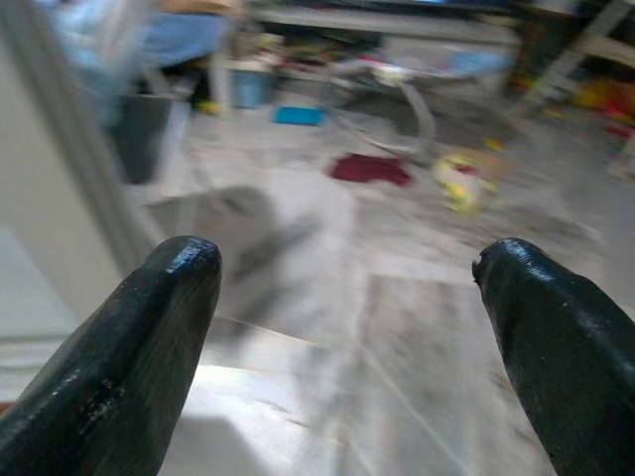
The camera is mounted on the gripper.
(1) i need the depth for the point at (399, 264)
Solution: approximately 44 inches
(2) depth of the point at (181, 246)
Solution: approximately 4 inches
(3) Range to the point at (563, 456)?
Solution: approximately 3 inches
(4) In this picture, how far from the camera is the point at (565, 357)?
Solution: approximately 3 inches
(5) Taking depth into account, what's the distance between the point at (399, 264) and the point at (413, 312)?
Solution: approximately 6 inches
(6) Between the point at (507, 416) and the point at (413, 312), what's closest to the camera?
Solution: the point at (507, 416)
